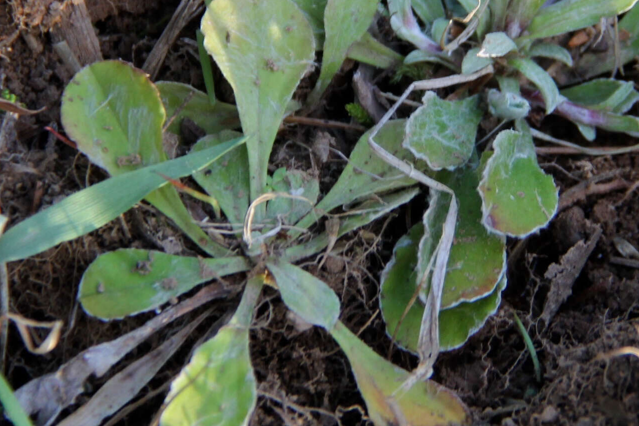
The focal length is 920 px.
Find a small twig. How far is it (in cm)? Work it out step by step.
Pixel: (323, 123)
Opposite edges: (283, 119), (365, 128)
Size in the image = √((365 - 283)² + (128 - 119)²) = 82 px
Real size ≈ 1.5 cm
Distance from the camera = focal length × real size / size in the image = 920 × 1.5 / 82 = 16.8 cm
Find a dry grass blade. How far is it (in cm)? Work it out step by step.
Pixel: (98, 361)
Opposite edges: (23, 409), (221, 283)
Size in the image = √((221 - 23)² + (409 - 283)²) = 235 px
Real size ≈ 3.6 cm
Distance from the camera = focal length × real size / size in the image = 920 × 3.6 / 235 = 14.1 cm
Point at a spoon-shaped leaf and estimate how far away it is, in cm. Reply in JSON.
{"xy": [258, 63], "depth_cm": 16.3}
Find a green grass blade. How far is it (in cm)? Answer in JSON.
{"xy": [96, 207], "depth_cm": 14.3}
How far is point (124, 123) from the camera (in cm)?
15.6
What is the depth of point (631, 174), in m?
0.172
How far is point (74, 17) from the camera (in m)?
0.163
